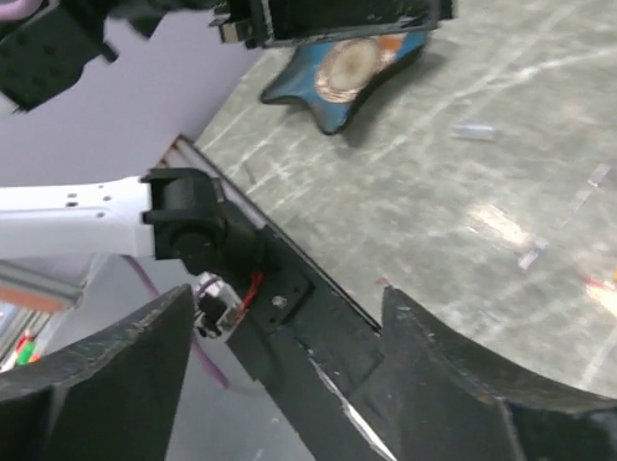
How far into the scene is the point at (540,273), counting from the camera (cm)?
Approximately 37.4cm

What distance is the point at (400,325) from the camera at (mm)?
Approximately 124mm

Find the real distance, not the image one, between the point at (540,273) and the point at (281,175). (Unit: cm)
Approximately 32.2cm

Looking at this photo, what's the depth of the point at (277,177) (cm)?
Approximately 59.6cm

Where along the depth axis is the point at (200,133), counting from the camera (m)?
Approximately 0.775m

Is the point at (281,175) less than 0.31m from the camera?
Nope

